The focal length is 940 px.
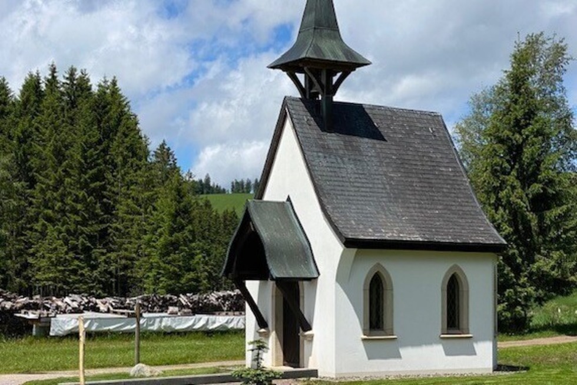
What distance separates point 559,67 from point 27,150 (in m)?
33.1

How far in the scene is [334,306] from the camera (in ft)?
71.3

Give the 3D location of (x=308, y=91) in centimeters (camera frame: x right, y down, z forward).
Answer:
(52, -269, 2497)

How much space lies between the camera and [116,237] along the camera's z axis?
5956 centimetres

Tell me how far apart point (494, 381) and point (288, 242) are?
583 centimetres

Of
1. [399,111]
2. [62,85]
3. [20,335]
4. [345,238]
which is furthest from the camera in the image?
[62,85]

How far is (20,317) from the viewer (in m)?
33.7

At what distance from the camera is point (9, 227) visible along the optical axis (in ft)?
186

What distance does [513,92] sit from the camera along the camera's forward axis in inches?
1436

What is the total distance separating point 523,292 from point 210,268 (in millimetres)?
32504

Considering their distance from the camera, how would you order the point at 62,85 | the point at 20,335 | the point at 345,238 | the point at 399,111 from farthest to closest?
the point at 62,85
the point at 20,335
the point at 399,111
the point at 345,238

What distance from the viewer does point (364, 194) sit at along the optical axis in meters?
23.1

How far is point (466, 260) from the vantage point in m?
23.6

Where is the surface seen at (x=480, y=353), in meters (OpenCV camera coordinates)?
(4.82, 4.04, 23.62)

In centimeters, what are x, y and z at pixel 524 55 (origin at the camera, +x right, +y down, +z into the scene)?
(964, -559, 3828)

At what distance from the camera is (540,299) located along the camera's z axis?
36.1 metres

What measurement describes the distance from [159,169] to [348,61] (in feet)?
149

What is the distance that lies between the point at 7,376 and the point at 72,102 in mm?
50480

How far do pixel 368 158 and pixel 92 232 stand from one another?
36474mm

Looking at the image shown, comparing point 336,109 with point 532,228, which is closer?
point 336,109

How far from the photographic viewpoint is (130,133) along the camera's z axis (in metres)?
65.2

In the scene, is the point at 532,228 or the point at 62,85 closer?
the point at 532,228

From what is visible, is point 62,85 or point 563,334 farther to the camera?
point 62,85
